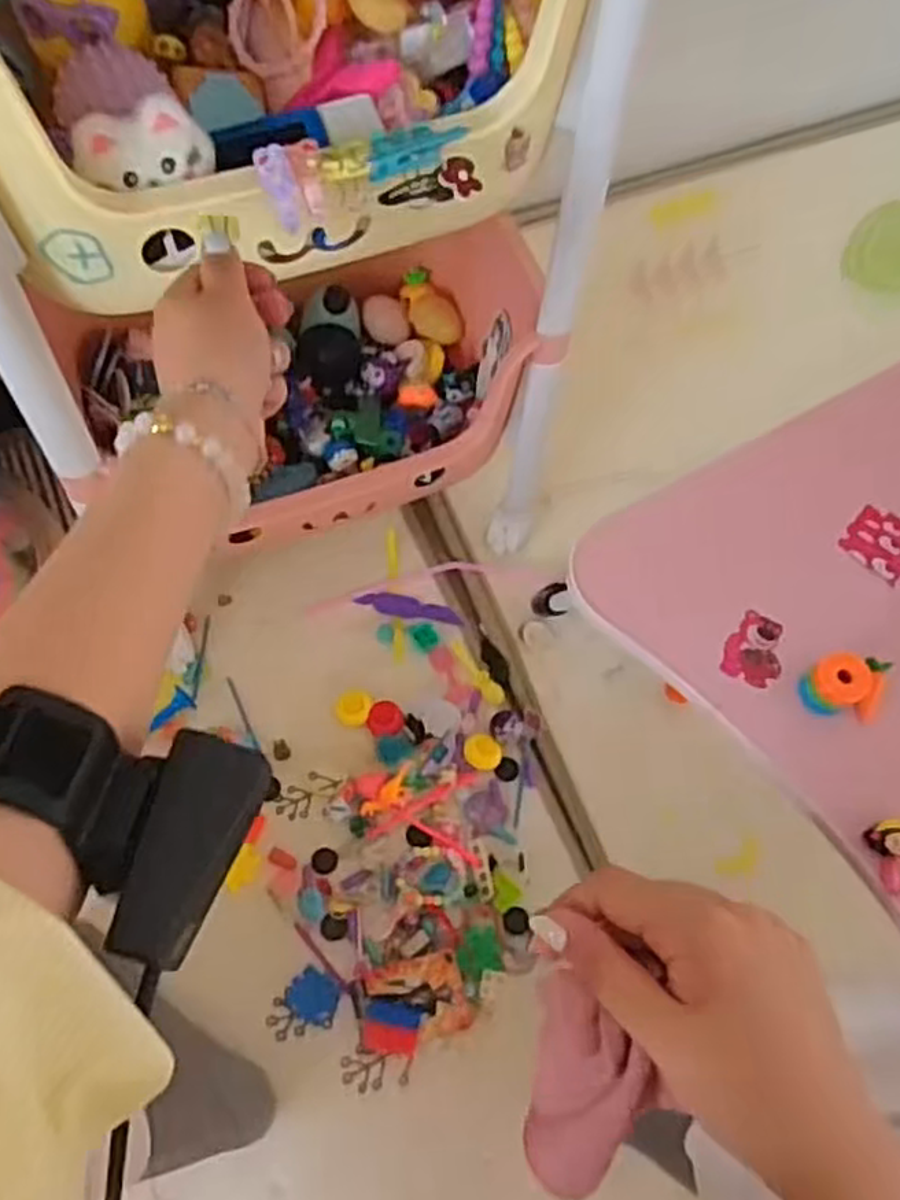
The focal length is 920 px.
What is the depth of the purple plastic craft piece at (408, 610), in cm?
84.6
